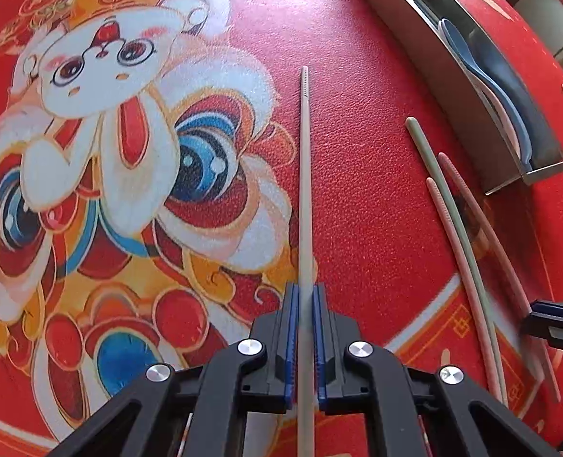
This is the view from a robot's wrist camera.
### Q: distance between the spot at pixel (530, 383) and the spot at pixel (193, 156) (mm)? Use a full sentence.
The distance of the spot at pixel (530, 383) from the spot at pixel (193, 156) is about 271mm.

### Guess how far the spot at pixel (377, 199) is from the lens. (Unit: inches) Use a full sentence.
The spot at pixel (377, 199) has a depth from the camera of 6in.

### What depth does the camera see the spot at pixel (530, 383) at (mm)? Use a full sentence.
Relative to the camera, the spot at pixel (530, 383) sits at a depth of 136mm.

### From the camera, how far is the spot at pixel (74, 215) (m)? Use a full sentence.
The depth of the spot at pixel (74, 215) is 0.13m.

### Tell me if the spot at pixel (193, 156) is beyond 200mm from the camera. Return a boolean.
False

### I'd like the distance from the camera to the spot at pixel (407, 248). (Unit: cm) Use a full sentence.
The spot at pixel (407, 248) sits 15cm from the camera.

